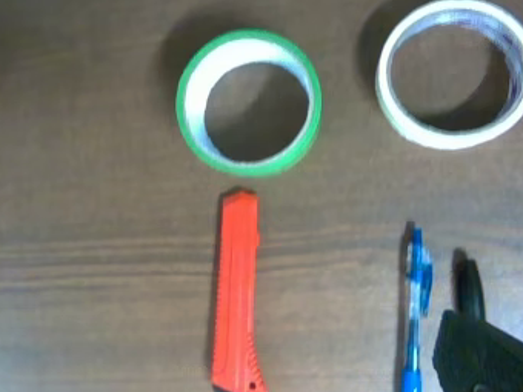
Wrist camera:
**Question:** If something struck the white tape roll at pixel x=473, y=14 on its right as seen in the photo, would the white tape roll at pixel x=473, y=14 move toward the middle or the edge of the frame?
**Answer:** the middle

**Question:** If you extend the line from the orange cutter through the white tape roll at pixel x=473, y=14 beyond the white tape roll at pixel x=473, y=14, does it keep heading right or left horizontally?
**Answer:** right

